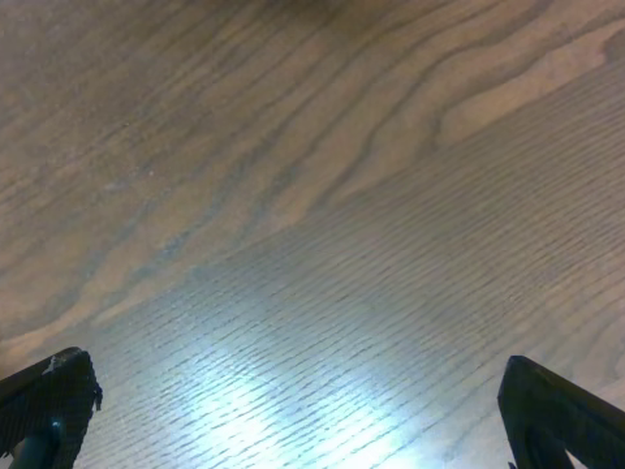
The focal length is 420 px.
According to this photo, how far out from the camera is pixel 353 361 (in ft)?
0.838

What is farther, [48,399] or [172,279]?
[172,279]

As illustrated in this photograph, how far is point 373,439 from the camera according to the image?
0.265 metres

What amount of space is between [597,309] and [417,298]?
11.1 cm

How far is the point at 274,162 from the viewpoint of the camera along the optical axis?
232 millimetres

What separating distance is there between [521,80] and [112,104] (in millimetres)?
222

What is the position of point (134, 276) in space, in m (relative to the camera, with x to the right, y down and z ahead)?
(-0.102, 0.024, 0.236)

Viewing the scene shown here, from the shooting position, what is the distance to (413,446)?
268 millimetres

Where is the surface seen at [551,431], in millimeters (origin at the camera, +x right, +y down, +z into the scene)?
(43, 36, 78)

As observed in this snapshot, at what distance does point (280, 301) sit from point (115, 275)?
9.6cm

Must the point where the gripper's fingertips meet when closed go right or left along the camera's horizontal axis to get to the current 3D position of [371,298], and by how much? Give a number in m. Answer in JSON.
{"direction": "right", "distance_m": 0.039}

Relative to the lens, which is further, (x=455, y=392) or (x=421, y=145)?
(x=455, y=392)

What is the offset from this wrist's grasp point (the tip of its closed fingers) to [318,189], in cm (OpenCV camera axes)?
(0.8, -5.9, 14.2)

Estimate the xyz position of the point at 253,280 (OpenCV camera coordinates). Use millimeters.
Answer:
(-34, 27, 242)

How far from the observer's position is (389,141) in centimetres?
23.5

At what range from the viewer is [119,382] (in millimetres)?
246

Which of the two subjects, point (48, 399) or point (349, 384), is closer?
point (48, 399)

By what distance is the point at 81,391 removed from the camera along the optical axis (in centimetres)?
8.8

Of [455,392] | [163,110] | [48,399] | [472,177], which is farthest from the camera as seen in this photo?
[455,392]

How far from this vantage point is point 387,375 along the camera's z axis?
0.259m

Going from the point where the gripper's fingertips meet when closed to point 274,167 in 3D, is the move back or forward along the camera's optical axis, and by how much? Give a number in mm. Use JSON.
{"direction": "forward", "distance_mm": 137}

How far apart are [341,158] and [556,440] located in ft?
0.584

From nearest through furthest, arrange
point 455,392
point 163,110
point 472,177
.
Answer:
point 163,110, point 472,177, point 455,392

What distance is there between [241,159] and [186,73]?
0.175ft

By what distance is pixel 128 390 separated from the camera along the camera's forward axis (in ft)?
0.810

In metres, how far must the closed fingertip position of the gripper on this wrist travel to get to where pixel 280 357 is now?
0.162

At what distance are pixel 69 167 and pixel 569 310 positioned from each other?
0.989ft
